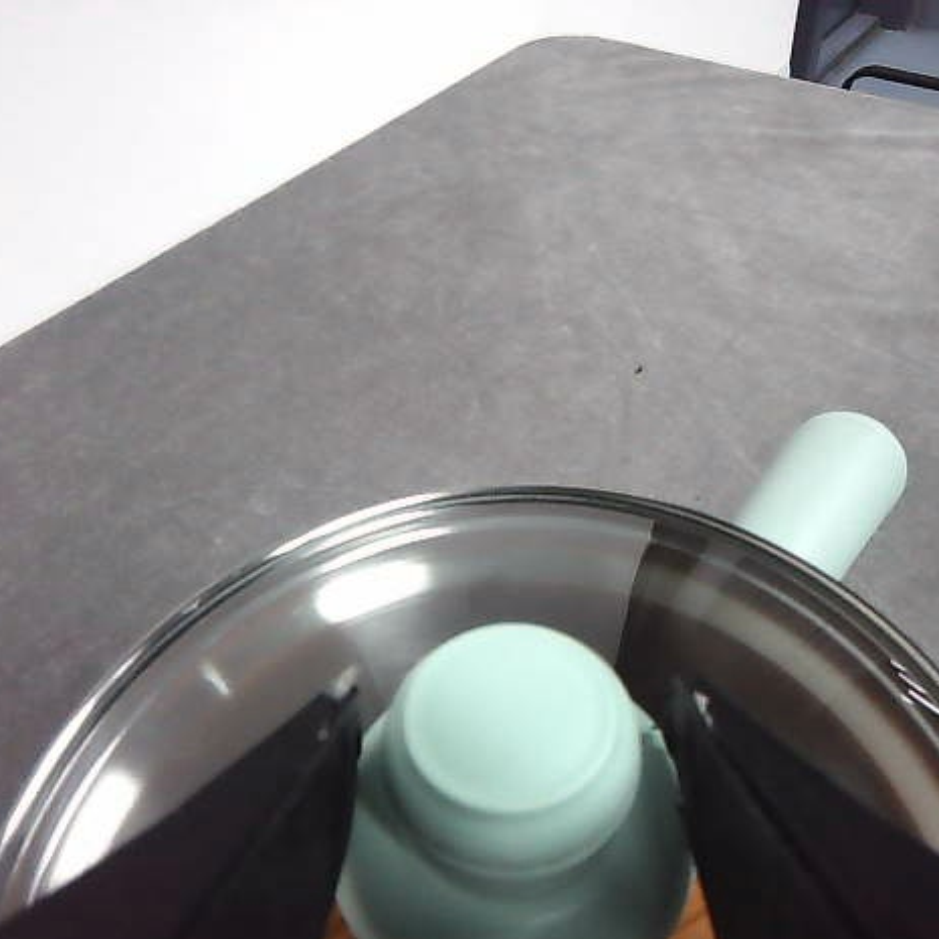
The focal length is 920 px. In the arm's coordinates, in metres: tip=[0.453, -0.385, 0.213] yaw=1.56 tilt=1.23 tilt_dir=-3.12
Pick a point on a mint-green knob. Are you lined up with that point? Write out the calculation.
Mint-green knob: at (513, 776)
Spot straight below the gripper: (525, 706)
Offset right in the picture ≈ 0.000 m
Offset up in the picture ≈ -0.017 m
Picture right, in the arm's axes = (cos(yaw), sin(yaw)) = (cos(1.56), sin(1.56)) = (0.011, 1.000)
Picture up, in the arm's axes = (-sin(yaw), cos(yaw)) = (-1.000, 0.011)
Move = offset right × picture right + offset up × picture up = 0.000 × (0.011, 1.000) + (-0.017) × (-1.000, 0.011) = (0.017, 0.000) m
Goal = tip + move = (0.453, -0.385) + (0.017, 0.000) = (0.470, -0.385) m
Length of the move = √(0.017² + 0.000²) = 0.017 m
Lined up (within 0.02 m)? 0.017 < 0.02, so yes
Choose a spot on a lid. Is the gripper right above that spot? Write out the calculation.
Lid: at (524, 608)
Spot straight below the gripper: (525, 706)
Offset right in the picture ≈ -0.004 m
Offset up in the picture ≈ 0.057 m
Picture right, in the arm's axes = (cos(yaw), sin(yaw)) = (cos(1.56), sin(1.56)) = (0.011, 1.000)
Picture up, in the arm's axes = (-sin(yaw), cos(yaw)) = (-1.000, 0.011)
Move = offset right × picture right + offset up × picture up = -0.004 × (0.011, 1.000) + 0.057 × (-1.000, 0.011) = (-0.057, -0.003) m
Goal = tip + move = (0.453, -0.385) + (-0.057, -0.003) = (0.396, -0.388) m
Length of the move = √((-0.057)² + (-0.003)²) = 0.057 m
Lined up (within 0.02 m)? 0.057 ≥ 0.02, so no
